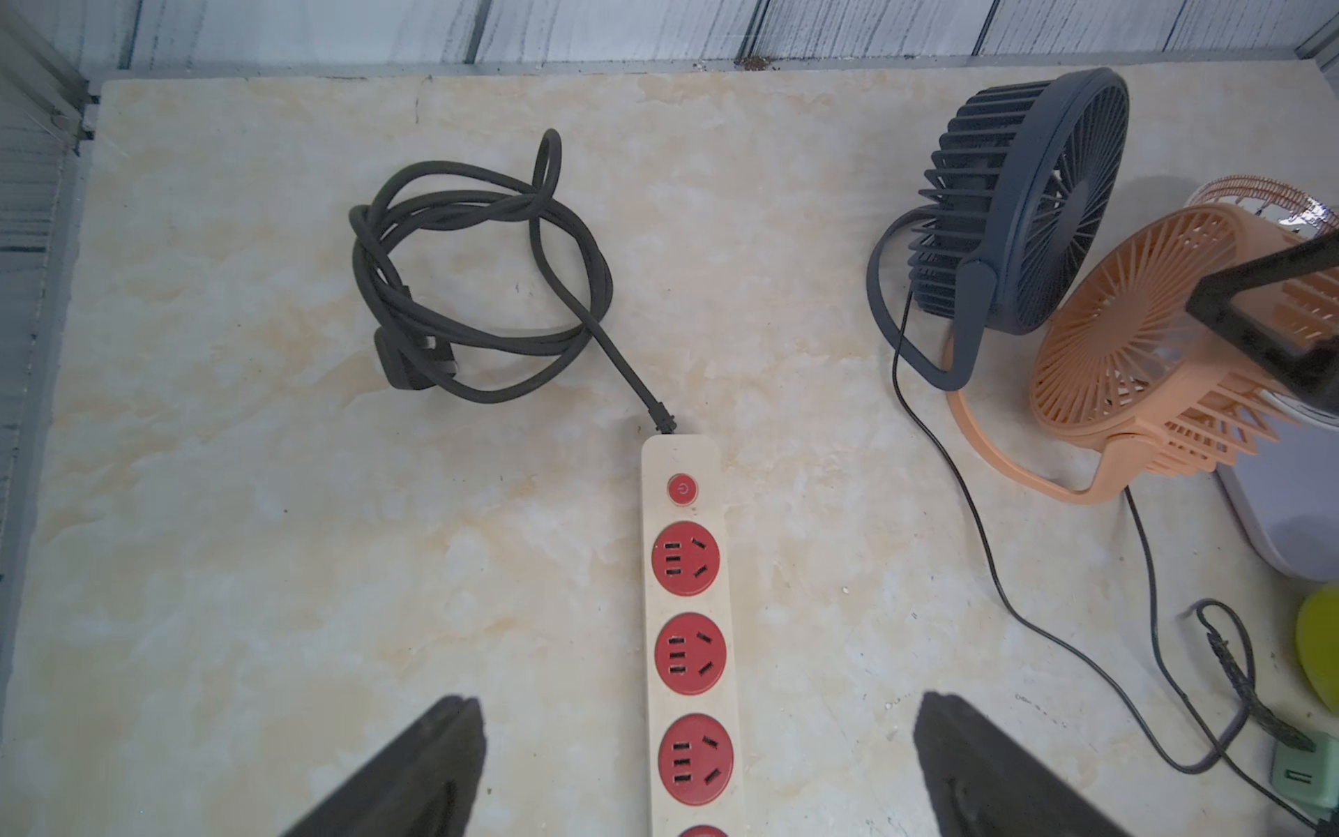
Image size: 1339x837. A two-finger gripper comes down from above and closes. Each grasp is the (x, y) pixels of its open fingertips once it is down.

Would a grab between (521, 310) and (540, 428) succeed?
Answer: Yes

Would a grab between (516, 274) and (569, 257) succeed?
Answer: Yes

